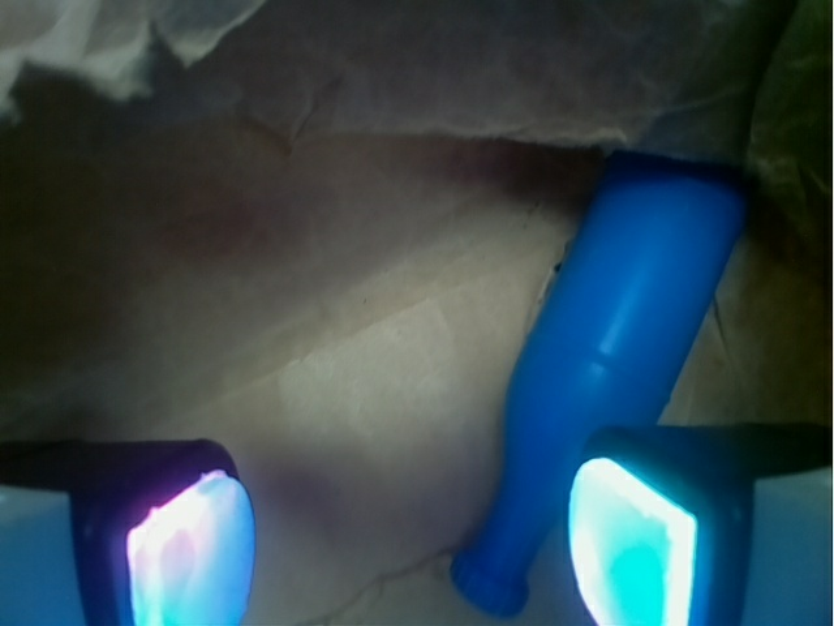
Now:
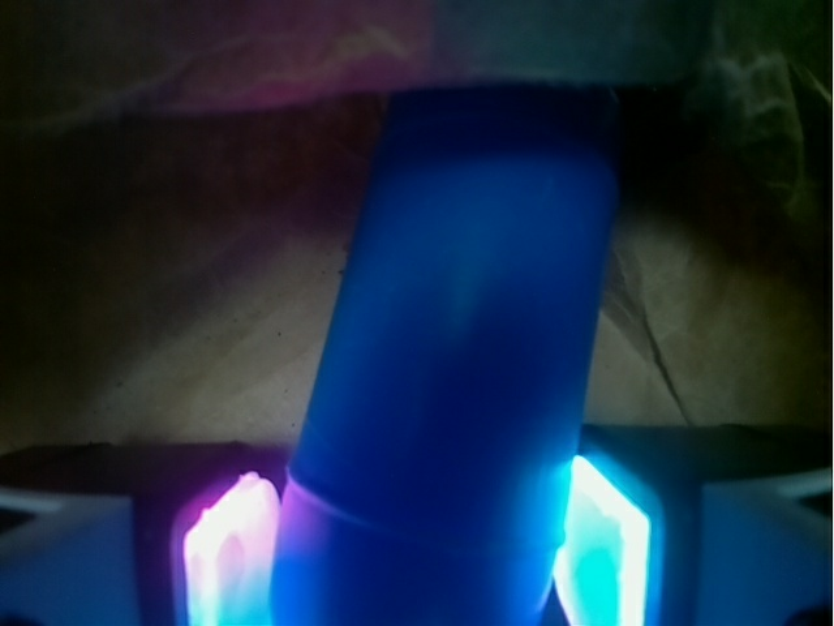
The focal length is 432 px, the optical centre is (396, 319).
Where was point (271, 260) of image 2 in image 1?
[488, 212]
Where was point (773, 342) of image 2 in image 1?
[791, 316]
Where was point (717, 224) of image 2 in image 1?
[768, 236]
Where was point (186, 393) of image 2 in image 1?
[429, 282]
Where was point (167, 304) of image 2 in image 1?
[425, 228]
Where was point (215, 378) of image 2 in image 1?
[446, 277]
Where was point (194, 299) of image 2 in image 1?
[440, 228]
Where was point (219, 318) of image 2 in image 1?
[453, 242]
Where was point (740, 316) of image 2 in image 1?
[773, 295]
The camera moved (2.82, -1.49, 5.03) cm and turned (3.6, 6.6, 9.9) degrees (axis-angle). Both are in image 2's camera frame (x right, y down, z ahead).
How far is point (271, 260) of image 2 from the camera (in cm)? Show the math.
Same point in image 1: (488, 212)
Lens distortion: small
With the camera's turn undone = (488, 212) rotated by (-3.6, -6.6, -9.9) degrees = (420, 232)
Disparity in x = 420 - 271 = 149 px
Pixels from centre = 420 - 396 = 24 px
Depth = (focal length · move right - pixels from centre · move ahead) / disparity = (432 · 2.82 - 24 · 5.03) / 149 = (1218.24 - 120.72) / 149 = 1097.52 / 149 = 7.4 cm
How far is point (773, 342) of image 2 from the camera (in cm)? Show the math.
Same point in image 1: (791, 316)
Lens distortion: too large to triangulate
Estimated depth ≈ 6.8 cm
